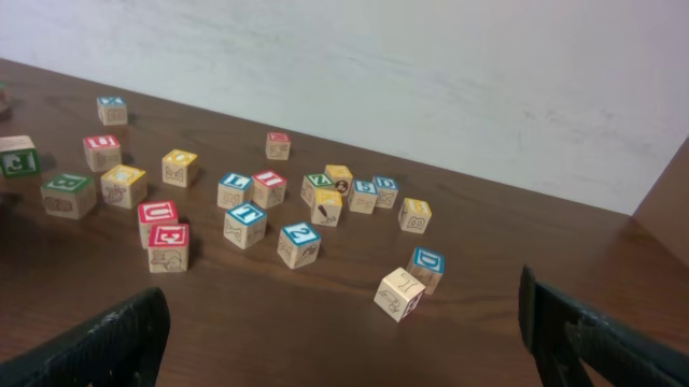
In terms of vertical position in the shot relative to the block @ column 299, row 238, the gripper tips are further down.
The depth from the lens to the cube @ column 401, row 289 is 30.7 centimeters.
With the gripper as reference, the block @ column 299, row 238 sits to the left.
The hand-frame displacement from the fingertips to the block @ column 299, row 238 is 4.1 centimeters left, 10.7 centimeters down and 21.2 centimeters forward.
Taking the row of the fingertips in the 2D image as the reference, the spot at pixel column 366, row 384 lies below it.
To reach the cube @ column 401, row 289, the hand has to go right.
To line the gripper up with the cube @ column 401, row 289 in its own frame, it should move 5.1 centimeters right and 13.5 centimeters down.
